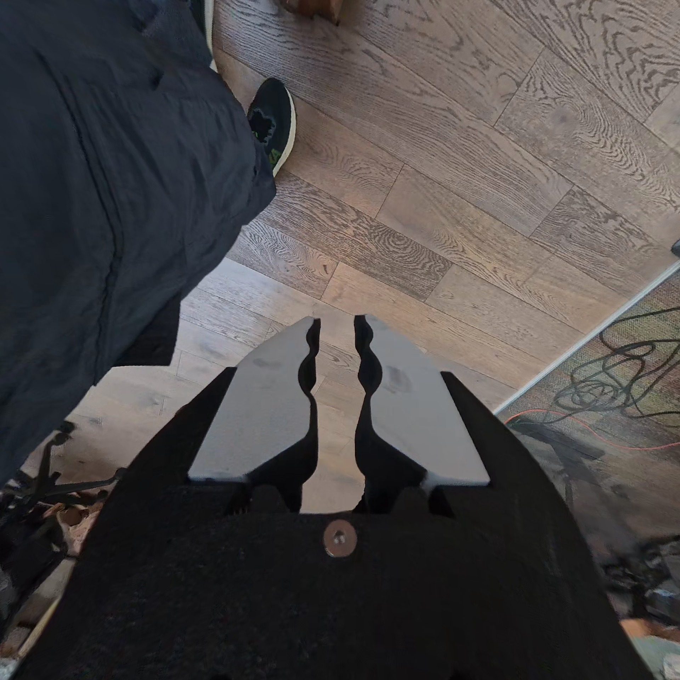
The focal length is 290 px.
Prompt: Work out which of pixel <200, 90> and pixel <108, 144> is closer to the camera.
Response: Looks like pixel <108, 144>.

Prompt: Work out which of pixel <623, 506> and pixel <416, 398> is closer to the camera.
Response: Looks like pixel <416, 398>.

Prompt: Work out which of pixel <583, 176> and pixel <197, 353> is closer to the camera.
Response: Looks like pixel <583, 176>.

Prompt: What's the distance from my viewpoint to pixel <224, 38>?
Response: 67.2 cm from the camera.

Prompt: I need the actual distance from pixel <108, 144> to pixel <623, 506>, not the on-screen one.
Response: roughly 270.9 cm

